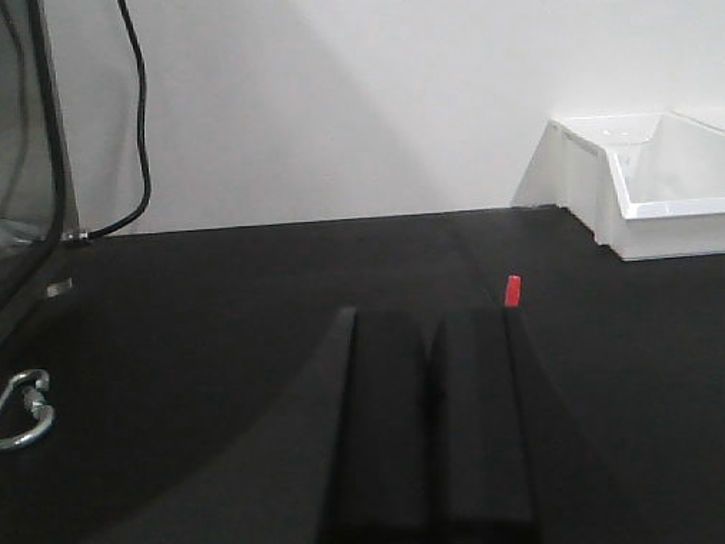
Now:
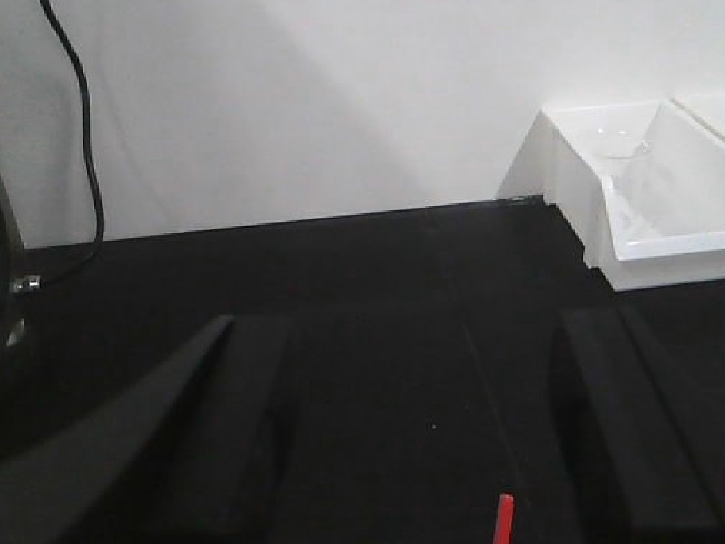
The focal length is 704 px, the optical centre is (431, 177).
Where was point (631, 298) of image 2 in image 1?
[639, 265]
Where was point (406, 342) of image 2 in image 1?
[426, 293]
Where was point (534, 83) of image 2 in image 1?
[544, 93]
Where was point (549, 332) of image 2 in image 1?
[562, 286]
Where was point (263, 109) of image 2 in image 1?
[298, 110]
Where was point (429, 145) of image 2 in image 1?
[448, 150]
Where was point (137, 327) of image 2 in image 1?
[174, 284]
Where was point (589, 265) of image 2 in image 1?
[599, 242]
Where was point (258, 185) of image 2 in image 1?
[290, 183]
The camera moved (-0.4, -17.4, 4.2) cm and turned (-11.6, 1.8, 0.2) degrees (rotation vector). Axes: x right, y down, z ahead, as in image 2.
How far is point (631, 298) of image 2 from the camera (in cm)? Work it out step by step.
In image 1: (639, 265)
Lens distortion: small
With the camera's turn undone = (639, 265) rotated by (11.6, -1.8, -0.2) degrees = (614, 121)
Shift in y = 121 - 298 = -177 px
Pixels from centre = 121 - 177 = -56 px
Depth = (focal length * move down - pixels from centre * move ahead) / shift = (704 * (-17.4) - (-56) * 4.2) / (-177) = (-12249.6 - (-235.2)) / (-177) = -12014.4 / (-177) = 67.9 cm
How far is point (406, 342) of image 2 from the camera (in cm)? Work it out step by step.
In image 1: (426, 293)
Lens distortion: small
With the camera's turn undone = (426, 293) rotated by (11.6, -1.8, -0.2) degrees = (404, 149)
Shift in y = 149 - 342 = -193 px
Pixels from centre = 149 - 177 = -28 px
Depth = (focal length * move down - pixels from centre * move ahead) / shift = (704 * (-17.4) - (-28) * 4.2) / (-193) = (-12249.6 - (-117.6)) / (-193) = -12132 / (-193) = 62.9 cm
